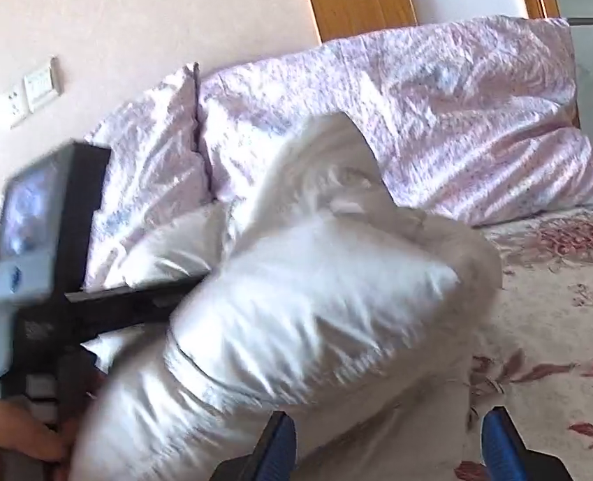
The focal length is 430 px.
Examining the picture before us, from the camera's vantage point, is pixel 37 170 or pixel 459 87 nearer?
pixel 37 170

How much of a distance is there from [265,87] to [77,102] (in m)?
0.423

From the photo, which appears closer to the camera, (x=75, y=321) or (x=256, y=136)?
(x=75, y=321)

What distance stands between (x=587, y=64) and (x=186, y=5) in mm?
947

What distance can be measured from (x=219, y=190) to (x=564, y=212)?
1.593 feet

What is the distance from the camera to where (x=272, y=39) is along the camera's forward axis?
689 mm

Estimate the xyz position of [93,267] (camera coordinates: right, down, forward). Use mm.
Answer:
(-323, 30, 625)

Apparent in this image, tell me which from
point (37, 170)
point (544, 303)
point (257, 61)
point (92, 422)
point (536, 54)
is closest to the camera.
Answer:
point (92, 422)

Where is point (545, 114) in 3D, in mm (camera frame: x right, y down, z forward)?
(330, -190, 508)

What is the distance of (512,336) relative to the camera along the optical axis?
0.920ft

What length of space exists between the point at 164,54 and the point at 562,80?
0.668 m

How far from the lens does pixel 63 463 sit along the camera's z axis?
0.167m

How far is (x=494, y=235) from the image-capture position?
0.474 m

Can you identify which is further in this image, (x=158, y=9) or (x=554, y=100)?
(x=158, y=9)

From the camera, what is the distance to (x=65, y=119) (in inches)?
30.36

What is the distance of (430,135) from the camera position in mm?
515

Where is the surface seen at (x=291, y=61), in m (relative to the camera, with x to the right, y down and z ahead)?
(-0.018, -0.267, 0.606)

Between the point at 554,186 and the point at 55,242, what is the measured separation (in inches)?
21.05

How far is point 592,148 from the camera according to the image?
1.573ft

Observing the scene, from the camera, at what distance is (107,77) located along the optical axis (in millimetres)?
738

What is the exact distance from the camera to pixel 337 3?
64.5 cm

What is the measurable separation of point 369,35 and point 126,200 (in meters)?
0.428

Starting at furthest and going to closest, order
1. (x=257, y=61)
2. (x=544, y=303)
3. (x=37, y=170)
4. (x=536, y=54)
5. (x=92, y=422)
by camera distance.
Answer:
(x=257, y=61)
(x=536, y=54)
(x=544, y=303)
(x=37, y=170)
(x=92, y=422)
